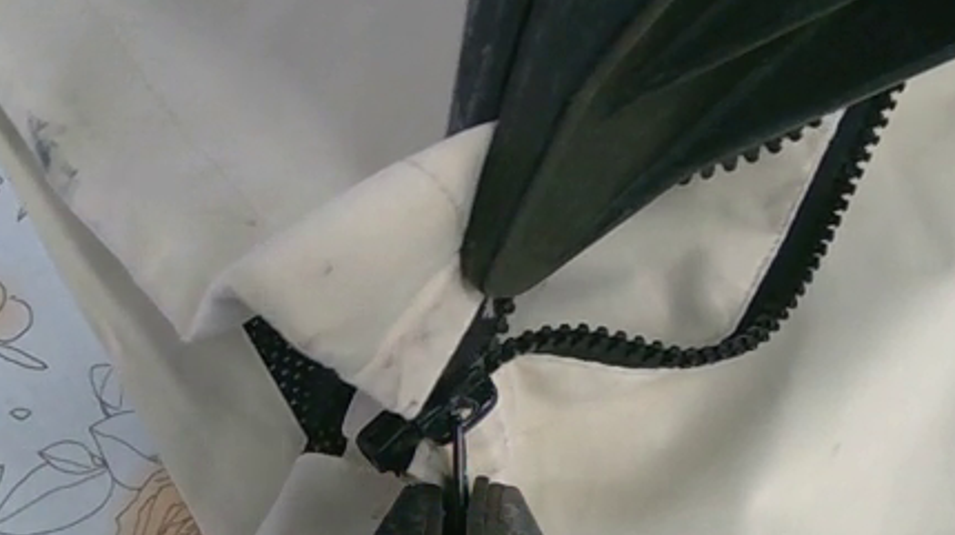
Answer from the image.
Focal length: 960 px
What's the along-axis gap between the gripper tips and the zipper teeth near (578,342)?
0.036 meters
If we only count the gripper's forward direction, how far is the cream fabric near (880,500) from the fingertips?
0.018 meters
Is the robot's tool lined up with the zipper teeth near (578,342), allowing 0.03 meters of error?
yes
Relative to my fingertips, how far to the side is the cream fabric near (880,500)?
right: 0.078 meters
